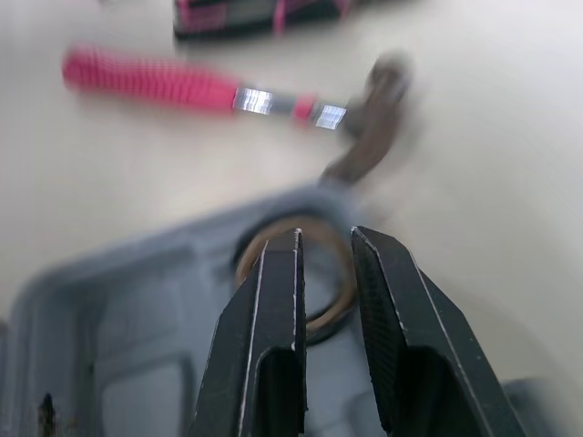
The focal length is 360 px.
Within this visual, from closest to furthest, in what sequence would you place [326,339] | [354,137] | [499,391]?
[499,391]
[326,339]
[354,137]

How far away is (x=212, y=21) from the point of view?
201 millimetres

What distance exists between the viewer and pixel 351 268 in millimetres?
121

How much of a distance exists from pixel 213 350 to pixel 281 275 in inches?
0.77

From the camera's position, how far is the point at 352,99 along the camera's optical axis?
7.26 inches

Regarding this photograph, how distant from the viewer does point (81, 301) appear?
0.133 metres

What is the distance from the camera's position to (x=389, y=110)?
6.45 inches

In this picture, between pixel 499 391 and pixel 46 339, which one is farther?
pixel 46 339

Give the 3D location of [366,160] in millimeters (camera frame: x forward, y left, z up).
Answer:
(149, -31, 25)

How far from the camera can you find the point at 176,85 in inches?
7.06

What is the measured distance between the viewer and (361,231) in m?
0.087

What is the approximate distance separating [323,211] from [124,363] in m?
0.089

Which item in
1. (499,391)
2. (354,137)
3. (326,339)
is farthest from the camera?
(354,137)

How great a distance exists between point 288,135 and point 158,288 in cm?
9.4

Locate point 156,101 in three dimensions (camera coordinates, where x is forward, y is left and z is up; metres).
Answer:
(0.188, 0.071, 0.063)

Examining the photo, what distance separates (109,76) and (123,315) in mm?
128

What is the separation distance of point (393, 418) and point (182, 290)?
9.2cm

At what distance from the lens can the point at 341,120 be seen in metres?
0.169

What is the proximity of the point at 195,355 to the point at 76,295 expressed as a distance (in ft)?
0.165

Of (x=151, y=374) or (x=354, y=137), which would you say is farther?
(x=354, y=137)

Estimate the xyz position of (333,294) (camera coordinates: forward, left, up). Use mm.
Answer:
(119, -14, -25)

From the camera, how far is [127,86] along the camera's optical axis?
7.36 inches

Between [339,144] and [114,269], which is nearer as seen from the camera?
[114,269]
